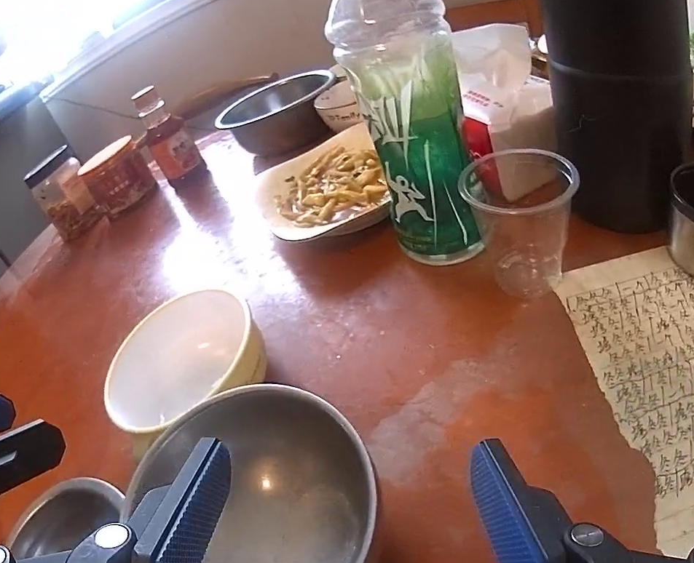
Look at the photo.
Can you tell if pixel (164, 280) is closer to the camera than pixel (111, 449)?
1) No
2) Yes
1) No
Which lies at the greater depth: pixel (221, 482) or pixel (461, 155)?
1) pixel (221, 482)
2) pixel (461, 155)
2) pixel (461, 155)
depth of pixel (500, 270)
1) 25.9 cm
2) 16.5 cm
1) 25.9 cm
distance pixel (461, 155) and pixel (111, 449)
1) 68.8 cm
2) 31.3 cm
2) 31.3 cm
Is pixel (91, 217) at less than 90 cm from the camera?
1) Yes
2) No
1) Yes
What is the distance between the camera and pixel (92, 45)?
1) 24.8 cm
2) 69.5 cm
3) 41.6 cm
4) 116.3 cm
4) 116.3 cm
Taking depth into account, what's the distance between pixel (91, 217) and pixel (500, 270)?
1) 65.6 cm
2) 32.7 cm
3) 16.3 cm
1) 65.6 cm
